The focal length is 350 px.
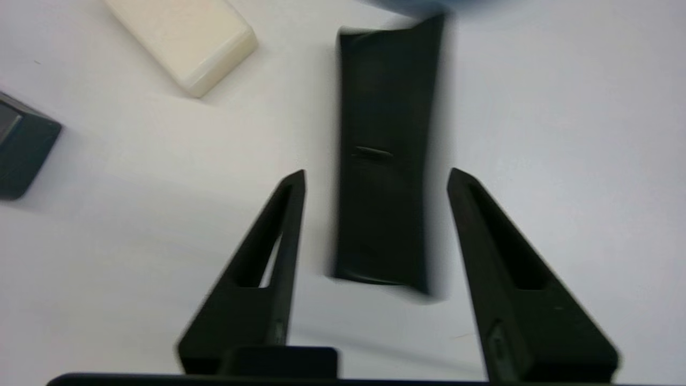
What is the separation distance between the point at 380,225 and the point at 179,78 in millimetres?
176

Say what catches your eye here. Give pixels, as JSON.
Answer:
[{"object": "glasses case", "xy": [382, 96]}]

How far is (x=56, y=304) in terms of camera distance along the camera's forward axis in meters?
0.244

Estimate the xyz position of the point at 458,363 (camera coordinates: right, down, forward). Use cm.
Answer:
(8.8, 12.9, 26.4)

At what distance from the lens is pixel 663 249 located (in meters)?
0.285

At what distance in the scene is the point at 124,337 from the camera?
246 millimetres

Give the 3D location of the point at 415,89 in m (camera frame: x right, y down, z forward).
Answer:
(0.051, -0.075, 0.244)

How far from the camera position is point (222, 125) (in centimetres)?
26.5

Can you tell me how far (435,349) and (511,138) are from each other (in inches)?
7.03

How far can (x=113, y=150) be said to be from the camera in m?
0.257

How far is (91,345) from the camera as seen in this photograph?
0.799 ft

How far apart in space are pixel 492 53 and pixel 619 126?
0.126m

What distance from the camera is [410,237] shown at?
236mm

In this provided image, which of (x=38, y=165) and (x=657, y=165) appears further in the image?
(x=657, y=165)

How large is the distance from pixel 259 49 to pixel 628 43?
1.036 ft

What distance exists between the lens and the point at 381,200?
0.237 m

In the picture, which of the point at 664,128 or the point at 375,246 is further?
the point at 664,128
